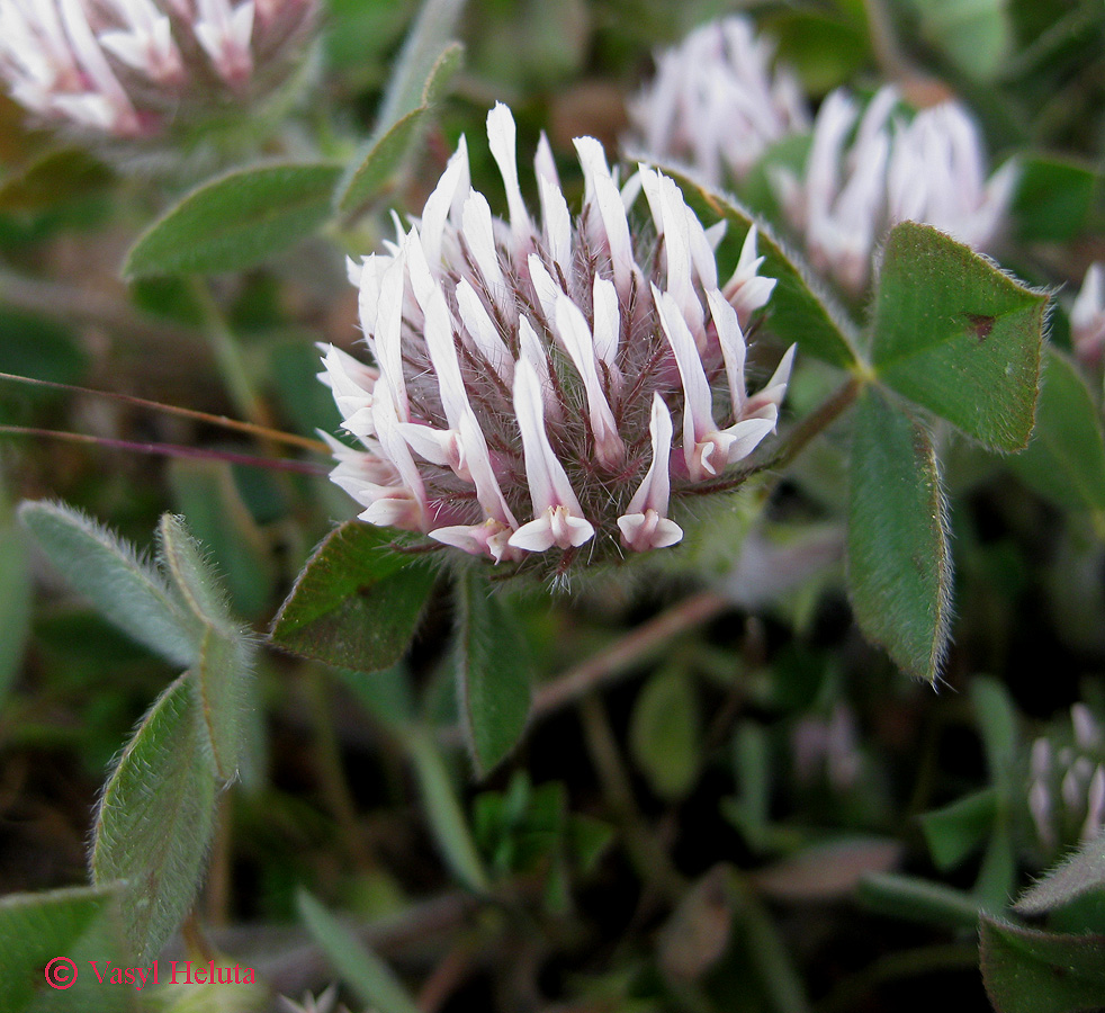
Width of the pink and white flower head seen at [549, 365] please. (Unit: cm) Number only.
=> 2.2
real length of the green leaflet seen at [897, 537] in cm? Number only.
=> 1.4
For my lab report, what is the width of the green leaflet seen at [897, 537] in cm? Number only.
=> 0.5
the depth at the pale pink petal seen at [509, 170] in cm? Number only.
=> 7.3
